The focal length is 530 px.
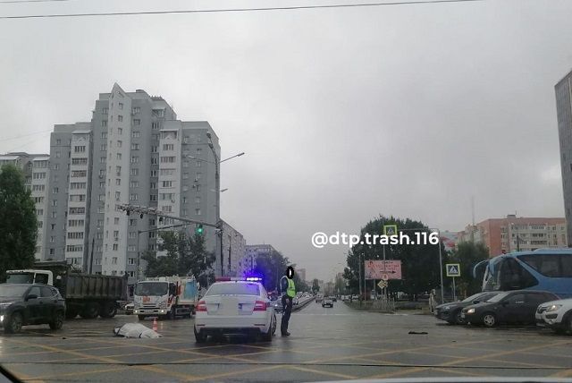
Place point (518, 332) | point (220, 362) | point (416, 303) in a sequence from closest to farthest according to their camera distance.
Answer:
point (220, 362) → point (518, 332) → point (416, 303)

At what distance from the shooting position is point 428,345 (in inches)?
457

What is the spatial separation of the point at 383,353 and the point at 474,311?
9.97m

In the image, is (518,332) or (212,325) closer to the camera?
(212,325)

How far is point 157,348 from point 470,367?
6.30 meters

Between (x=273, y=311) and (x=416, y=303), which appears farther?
(x=416, y=303)

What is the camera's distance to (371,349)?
35.8 feet

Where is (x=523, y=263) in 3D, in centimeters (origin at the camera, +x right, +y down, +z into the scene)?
(1030, 312, 2289)

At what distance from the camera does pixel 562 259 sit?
74.4ft

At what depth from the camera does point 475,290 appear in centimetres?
7119

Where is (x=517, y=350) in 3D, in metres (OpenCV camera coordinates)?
(4.69, 3.22, 10.71)

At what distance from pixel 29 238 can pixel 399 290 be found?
5299 centimetres

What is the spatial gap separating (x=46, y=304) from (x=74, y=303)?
12.2m

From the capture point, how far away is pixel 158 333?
16000 millimetres

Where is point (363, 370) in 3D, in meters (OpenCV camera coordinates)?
(1.16, 2.69, 7.91)

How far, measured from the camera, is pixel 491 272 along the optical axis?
81.4 ft

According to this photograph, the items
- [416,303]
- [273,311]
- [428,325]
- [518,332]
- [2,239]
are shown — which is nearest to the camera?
[273,311]

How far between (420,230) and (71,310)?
49.4m

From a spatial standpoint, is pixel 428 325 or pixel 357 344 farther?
pixel 428 325

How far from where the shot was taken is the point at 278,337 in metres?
13.8

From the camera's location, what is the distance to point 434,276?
7312 centimetres

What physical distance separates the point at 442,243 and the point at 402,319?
2015 inches

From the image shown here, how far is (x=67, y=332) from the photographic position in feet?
55.0
